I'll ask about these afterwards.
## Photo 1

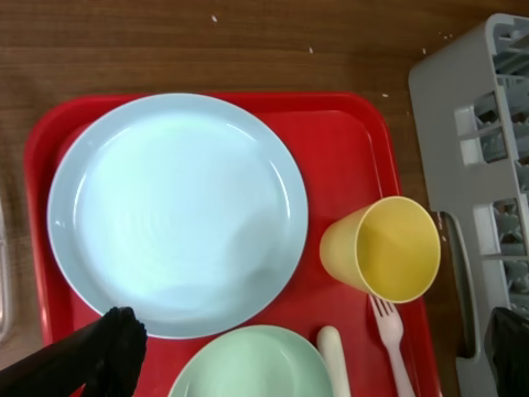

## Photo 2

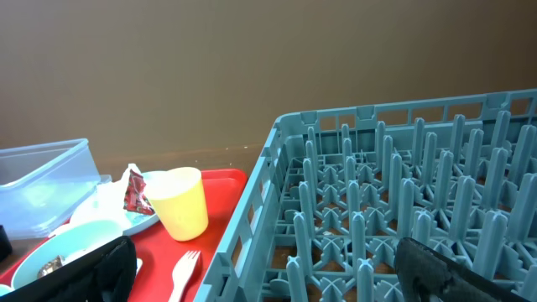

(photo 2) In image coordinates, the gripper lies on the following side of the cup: right.
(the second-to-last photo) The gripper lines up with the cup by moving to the right.
